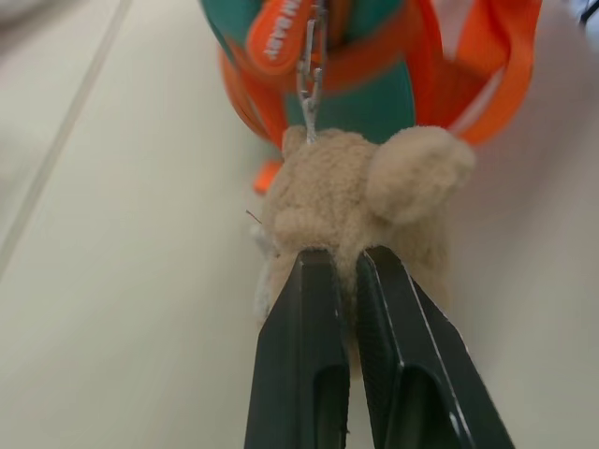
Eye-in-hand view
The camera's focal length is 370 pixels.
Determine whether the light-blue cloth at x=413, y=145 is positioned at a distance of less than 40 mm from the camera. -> This photo doesn't show any light-blue cloth.
Would you say the tan plush toy at x=366, y=202 lies more than 200 mm from where the camera is? -> no
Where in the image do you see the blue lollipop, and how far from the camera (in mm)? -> I'd need a view that shows the blue lollipop, and this one doesn't.
